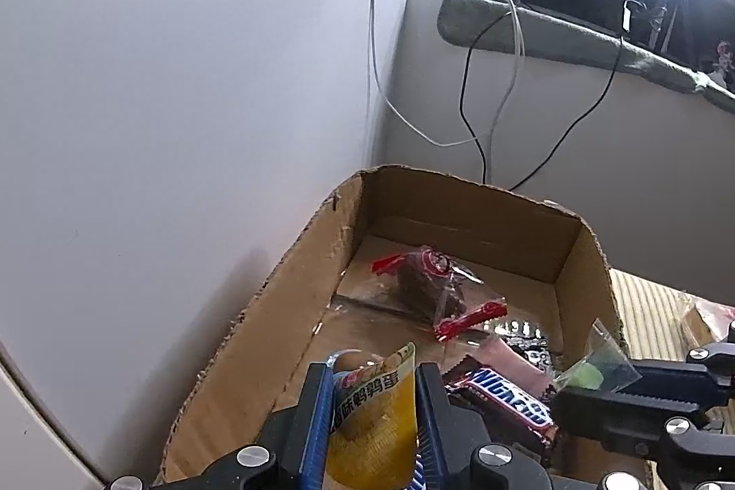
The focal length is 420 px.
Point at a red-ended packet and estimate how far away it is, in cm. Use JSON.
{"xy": [436, 289], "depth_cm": 24.3}
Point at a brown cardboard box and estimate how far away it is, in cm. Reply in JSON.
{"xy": [536, 252], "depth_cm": 29.8}
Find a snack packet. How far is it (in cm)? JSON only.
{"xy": [372, 445], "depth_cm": 10.1}
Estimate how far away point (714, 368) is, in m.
0.108
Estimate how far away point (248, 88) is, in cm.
20.4
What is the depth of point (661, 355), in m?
0.261
